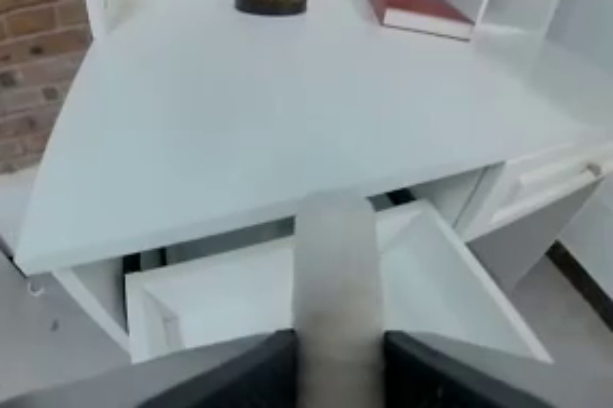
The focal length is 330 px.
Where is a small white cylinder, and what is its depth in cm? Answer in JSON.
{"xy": [342, 303], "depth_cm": 11.0}
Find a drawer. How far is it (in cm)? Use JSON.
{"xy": [458, 290], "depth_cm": 35.3}
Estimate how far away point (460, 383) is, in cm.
7.2
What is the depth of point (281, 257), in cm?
32.8
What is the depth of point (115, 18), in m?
0.443
